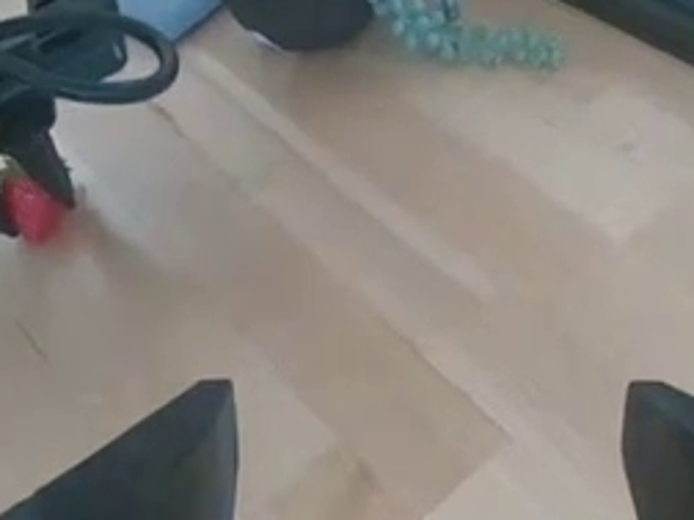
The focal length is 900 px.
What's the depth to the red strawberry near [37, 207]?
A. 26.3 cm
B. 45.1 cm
B
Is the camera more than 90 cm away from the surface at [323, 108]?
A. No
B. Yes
A
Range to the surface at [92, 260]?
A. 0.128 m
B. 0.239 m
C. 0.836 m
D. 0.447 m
D
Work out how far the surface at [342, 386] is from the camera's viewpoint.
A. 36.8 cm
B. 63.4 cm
A
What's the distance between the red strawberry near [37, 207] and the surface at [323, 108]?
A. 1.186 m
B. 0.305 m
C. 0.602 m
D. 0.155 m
D
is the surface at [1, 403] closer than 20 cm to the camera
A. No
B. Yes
A
